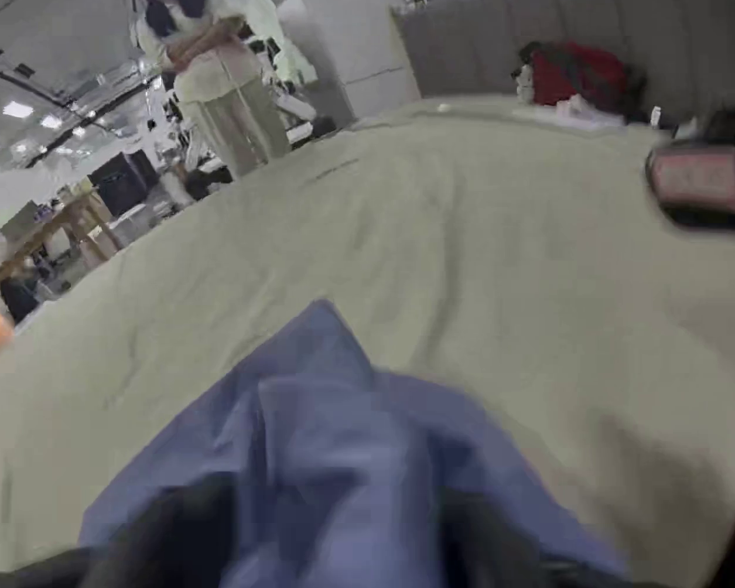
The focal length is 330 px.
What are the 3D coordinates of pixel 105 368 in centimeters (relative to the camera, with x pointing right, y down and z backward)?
(-31.3, 8.3, -30.9)

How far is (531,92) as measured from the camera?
2.295ft

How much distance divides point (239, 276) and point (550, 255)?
33.1 centimetres

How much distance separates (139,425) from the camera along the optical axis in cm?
22.0

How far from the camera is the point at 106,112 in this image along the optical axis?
512.2 centimetres

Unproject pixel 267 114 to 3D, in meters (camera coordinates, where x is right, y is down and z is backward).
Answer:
(-0.404, -0.804, -1.301)

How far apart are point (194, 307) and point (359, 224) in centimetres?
21.8

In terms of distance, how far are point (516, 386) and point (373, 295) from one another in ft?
0.452

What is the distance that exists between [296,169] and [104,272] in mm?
569

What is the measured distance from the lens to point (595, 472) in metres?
0.125

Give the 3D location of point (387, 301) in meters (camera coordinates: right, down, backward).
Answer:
(0.016, 0.006, -0.265)

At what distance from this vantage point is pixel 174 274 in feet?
1.524

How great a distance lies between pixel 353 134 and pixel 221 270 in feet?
2.157

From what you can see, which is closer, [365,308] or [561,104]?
[365,308]

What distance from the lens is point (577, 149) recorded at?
42.7 cm

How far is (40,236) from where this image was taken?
43.62 inches

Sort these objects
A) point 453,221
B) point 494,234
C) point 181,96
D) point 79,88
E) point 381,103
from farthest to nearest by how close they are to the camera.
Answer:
point 79,88 → point 381,103 → point 181,96 → point 453,221 → point 494,234

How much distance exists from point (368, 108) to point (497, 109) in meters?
2.629

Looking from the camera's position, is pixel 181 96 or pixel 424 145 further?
pixel 181 96

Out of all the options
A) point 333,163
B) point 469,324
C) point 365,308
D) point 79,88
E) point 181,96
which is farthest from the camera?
point 79,88

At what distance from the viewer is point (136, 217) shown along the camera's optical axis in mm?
1937

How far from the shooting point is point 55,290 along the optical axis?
6.259ft

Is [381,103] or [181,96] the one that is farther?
[381,103]
